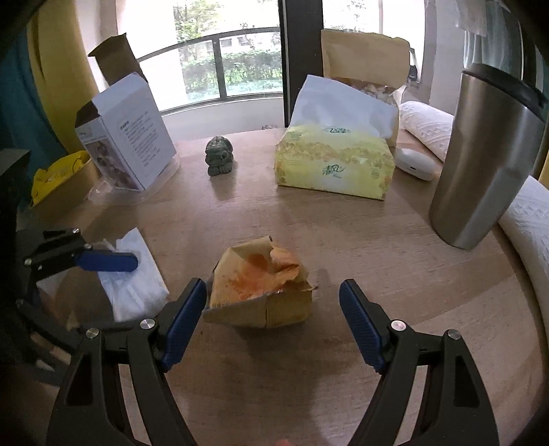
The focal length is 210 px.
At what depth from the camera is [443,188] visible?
0.147m

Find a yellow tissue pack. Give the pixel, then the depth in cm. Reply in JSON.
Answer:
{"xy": [333, 165], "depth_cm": 18.8}

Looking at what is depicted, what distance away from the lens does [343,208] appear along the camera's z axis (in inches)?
7.74

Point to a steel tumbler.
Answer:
[487, 161]

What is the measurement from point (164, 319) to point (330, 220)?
0.156m

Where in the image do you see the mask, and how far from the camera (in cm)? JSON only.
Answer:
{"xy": [137, 292], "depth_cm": 13.0}

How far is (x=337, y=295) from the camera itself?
0.138 meters

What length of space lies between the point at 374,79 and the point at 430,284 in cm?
26.4

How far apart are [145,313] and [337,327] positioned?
133mm

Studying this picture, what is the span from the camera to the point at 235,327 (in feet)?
0.418

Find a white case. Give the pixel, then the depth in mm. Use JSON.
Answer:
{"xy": [415, 163], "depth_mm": 216}

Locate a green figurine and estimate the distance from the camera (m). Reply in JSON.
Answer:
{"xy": [220, 154], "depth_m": 0.233}

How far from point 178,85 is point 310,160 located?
1.988m

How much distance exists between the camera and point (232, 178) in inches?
9.69

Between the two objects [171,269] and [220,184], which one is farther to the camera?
[220,184]

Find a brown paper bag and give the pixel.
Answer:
(367,55)

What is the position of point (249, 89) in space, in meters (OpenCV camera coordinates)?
(-0.204, -1.203, 1.554)

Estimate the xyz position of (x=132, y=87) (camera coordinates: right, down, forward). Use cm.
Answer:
(-17.1, -17.1, 17.3)

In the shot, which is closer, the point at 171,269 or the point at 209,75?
the point at 171,269

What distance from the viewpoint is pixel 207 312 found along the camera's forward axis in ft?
0.320

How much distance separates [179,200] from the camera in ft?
0.743

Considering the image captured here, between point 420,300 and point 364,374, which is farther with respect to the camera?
point 420,300

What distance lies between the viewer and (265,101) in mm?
1533
